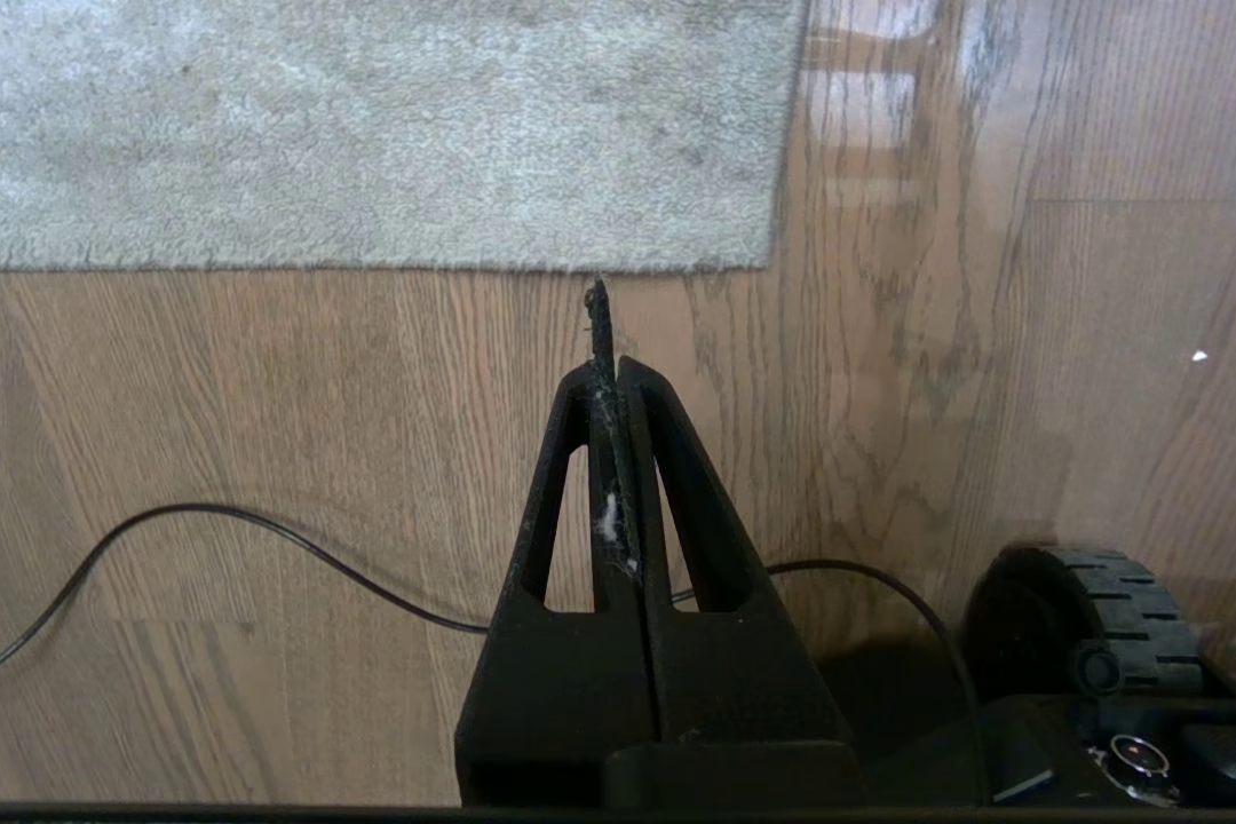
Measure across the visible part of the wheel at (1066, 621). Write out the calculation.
Physical span: about 13.9 cm
Opposite edges: (964, 623), (1181, 619)
Apparent span = sqrt((1181 - 964)^2 + (623 - 619)^2) = 217 px
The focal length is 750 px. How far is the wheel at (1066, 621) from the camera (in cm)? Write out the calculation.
Distance from the camera = focal length * physical span / apparent span = 750 * 13.9 / 217 = 48.0 cm
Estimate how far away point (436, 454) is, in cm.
51.1
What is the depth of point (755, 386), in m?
0.487
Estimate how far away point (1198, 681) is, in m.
0.411
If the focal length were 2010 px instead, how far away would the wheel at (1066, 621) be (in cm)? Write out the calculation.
Distance from the camera = focal length * physical span / apparent span = 2010 * 13.9 / 217 = 128.8 cm
